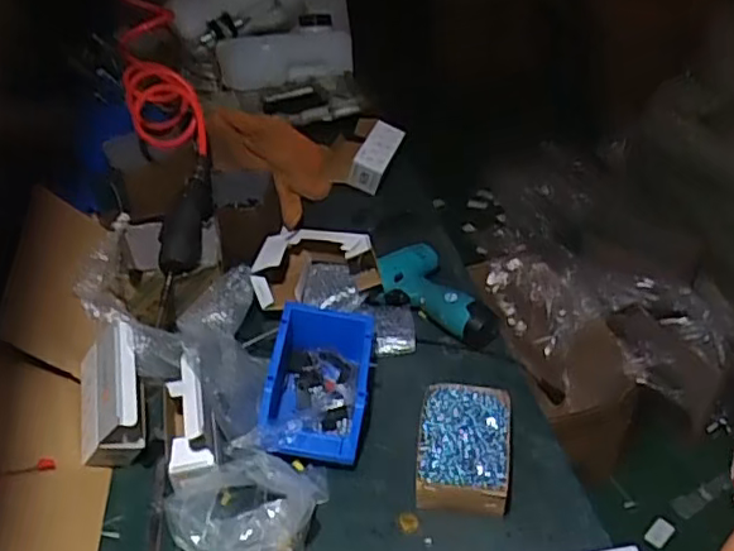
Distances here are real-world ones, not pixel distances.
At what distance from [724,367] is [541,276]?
0.417 meters

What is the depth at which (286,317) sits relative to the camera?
2.795ft

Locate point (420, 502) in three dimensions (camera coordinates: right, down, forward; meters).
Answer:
(0.056, 0.240, 0.756)

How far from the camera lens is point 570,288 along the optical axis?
5.099 ft

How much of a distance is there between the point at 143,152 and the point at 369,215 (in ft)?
1.252

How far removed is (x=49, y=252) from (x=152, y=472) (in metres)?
0.408

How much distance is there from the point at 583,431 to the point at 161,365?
87.9 cm

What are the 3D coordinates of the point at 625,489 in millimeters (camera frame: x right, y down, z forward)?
(552, 457, 1521)

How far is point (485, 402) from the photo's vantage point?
80.8 cm

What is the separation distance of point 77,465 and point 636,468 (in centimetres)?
116.5

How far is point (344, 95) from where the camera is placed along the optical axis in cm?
127.9

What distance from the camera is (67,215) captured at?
100.3 cm

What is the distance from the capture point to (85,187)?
1.168 metres

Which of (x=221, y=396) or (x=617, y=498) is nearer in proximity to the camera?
(x=221, y=396)

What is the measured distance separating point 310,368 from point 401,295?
17.1 centimetres

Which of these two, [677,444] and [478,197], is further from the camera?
[478,197]

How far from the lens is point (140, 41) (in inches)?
48.92

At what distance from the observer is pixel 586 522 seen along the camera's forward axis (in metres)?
0.744

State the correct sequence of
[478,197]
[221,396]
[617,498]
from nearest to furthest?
[221,396], [617,498], [478,197]

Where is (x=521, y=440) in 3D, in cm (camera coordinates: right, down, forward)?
(17.5, 18.7, 81.1)

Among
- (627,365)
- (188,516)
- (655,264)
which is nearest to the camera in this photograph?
(188,516)

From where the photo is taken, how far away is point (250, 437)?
75.8 centimetres

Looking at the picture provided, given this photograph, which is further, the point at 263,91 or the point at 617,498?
the point at 617,498
